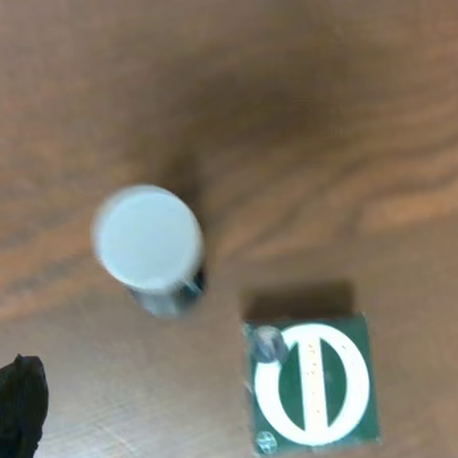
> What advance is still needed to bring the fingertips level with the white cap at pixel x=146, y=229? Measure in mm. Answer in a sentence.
Along where the gripper points, the separation between its tips and the white cap at pixel x=146, y=229 is 43 mm.
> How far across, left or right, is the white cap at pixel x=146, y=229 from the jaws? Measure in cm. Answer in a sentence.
The left/right displacement of the white cap at pixel x=146, y=229 relative to the tool tip is 3.2 cm to the left.
